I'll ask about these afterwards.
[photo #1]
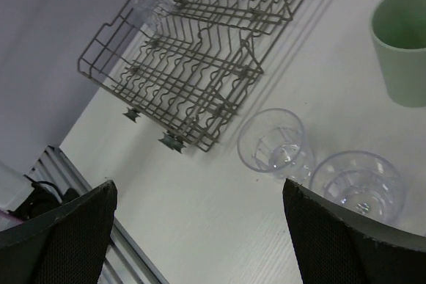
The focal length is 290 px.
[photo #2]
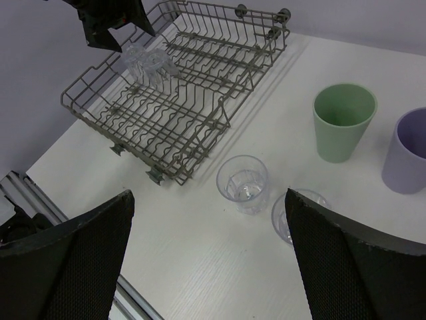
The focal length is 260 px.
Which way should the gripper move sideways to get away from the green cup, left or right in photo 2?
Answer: left
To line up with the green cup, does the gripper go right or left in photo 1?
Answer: right
